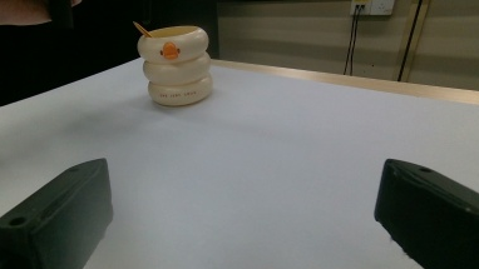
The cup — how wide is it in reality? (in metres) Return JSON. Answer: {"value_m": 0.098}
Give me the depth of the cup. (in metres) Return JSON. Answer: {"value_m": 0.372}
